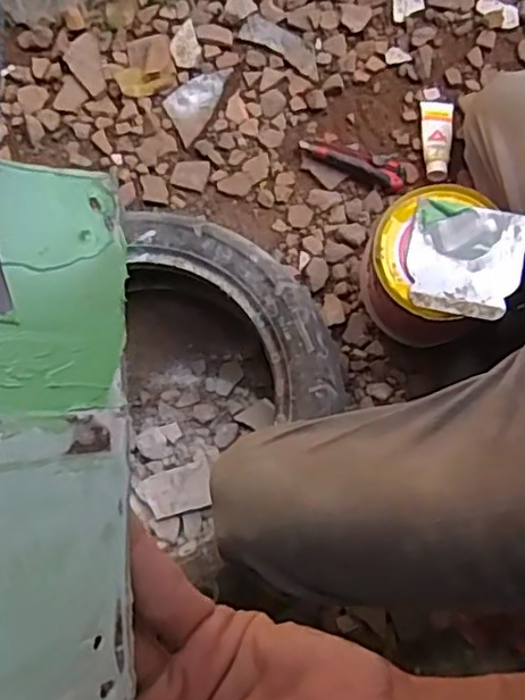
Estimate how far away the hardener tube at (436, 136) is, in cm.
92.4
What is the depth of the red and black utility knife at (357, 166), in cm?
91.5
